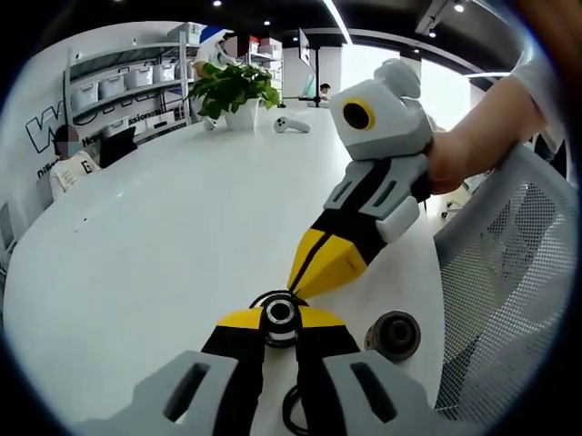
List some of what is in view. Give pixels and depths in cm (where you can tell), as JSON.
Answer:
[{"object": "small metal wheel", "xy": [279, 312], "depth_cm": 12.1}, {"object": "mesh chair", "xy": [508, 272]}]

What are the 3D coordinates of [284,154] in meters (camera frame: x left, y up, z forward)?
(0.010, 0.155, 0.429)

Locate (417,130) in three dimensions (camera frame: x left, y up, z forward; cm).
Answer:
(-8.9, 6.3, 10.0)

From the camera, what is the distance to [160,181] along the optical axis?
0.34 metres

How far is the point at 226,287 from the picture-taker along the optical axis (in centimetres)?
15.8

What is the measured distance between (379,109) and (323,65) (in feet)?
18.11

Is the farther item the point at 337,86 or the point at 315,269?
the point at 337,86

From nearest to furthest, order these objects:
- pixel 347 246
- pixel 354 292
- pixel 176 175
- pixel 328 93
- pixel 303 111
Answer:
pixel 347 246, pixel 354 292, pixel 176 175, pixel 303 111, pixel 328 93

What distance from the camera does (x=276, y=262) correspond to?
0.18 m

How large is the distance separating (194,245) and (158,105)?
2910 millimetres

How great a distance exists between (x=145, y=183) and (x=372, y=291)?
472 mm

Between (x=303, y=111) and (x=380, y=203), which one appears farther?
(x=303, y=111)

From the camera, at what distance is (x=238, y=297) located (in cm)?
15.1

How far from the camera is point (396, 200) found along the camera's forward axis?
10.5 cm

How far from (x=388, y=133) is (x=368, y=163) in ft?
0.14

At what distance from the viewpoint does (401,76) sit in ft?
0.30

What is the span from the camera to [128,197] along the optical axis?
29.6 cm

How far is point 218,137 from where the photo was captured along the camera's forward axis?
617 mm
